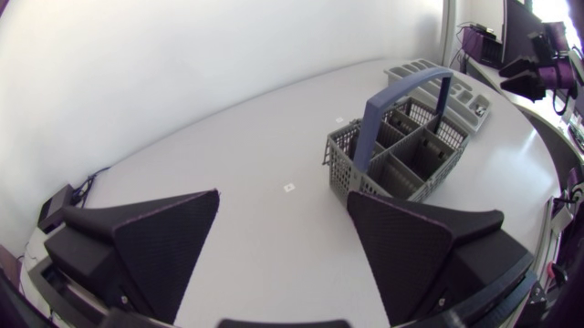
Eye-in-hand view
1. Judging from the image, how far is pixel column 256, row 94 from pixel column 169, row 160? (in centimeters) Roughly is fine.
The segment joining pixel column 256, row 94 and pixel column 169, row 160 has a length of 35 centimeters.
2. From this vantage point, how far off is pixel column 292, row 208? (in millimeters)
Relative to the camera, pixel column 292, row 208 sits at a depth of 349 millimeters.
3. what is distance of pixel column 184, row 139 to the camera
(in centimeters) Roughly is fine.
The camera sees pixel column 184, row 139 at a depth of 55 centimeters.
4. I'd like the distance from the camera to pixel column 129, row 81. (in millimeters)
Measured from the camera, pixel column 129, row 81 is 442 millimeters away.
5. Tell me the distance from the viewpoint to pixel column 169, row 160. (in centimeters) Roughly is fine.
The distance between the lens and pixel column 169, row 160 is 49 centimeters.
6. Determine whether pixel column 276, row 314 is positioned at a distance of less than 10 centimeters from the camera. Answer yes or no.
no
